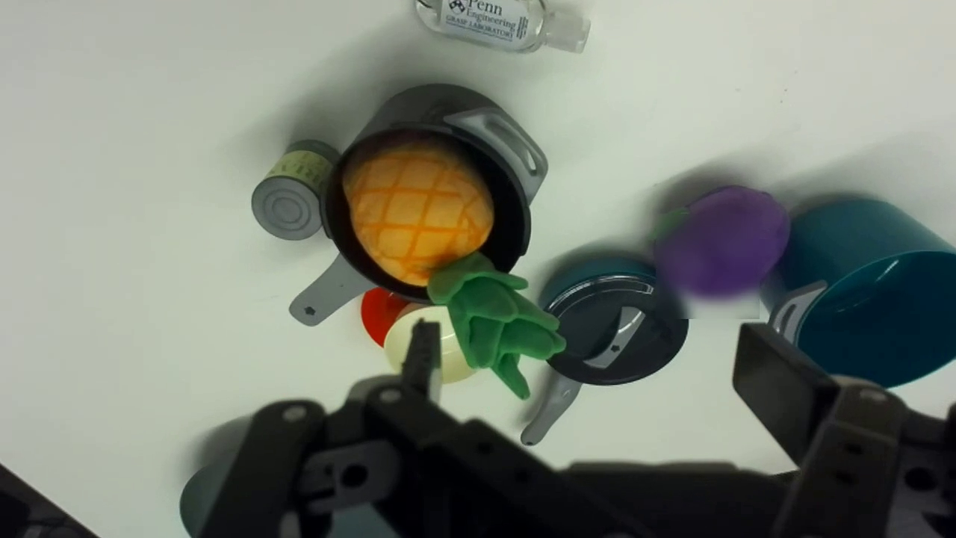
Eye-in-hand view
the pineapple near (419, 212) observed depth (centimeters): 28.4
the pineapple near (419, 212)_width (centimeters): 7.3
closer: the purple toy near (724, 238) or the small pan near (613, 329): purple toy
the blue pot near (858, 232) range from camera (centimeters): 34.2
